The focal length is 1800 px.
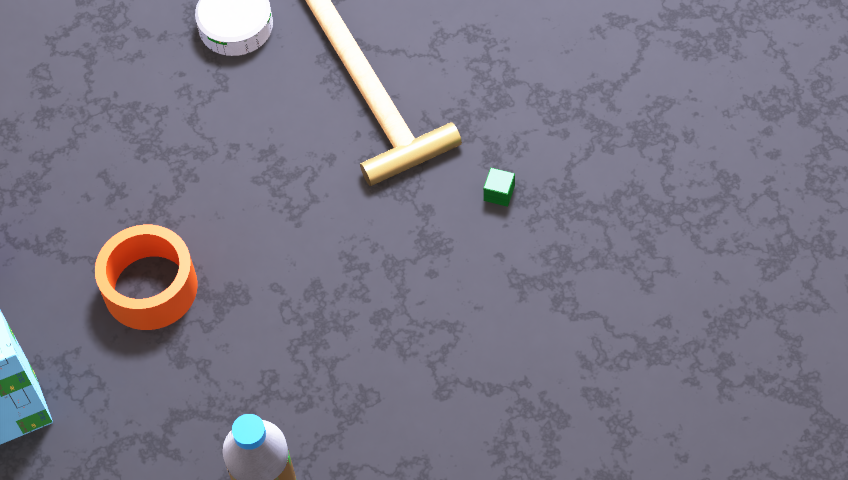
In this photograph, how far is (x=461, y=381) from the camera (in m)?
1.824

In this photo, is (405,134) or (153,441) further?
(405,134)

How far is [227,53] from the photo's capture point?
6.646 ft

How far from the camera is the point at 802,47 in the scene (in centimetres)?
200.8

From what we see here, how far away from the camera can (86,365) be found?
72.88 inches

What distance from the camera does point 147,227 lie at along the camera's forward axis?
187.3 centimetres

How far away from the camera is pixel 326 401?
1820 millimetres

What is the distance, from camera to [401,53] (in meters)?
2.027

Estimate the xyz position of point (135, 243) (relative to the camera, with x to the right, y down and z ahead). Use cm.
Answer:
(-30.2, 0.4, 188.2)

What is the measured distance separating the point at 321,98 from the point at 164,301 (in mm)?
317

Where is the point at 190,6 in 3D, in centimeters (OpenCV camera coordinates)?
(-26.9, -26.9, 207.1)

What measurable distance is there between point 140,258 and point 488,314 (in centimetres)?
37.5

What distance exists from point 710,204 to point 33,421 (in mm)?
738

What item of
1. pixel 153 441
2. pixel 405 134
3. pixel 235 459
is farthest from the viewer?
pixel 405 134

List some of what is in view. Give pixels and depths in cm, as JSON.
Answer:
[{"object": "bottle", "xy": [257, 451], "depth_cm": 165.1}, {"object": "hammer", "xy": [381, 105], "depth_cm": 196.3}]

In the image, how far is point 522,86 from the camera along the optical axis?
6.554ft

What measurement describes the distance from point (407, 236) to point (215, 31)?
1.082ft

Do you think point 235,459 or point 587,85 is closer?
point 235,459
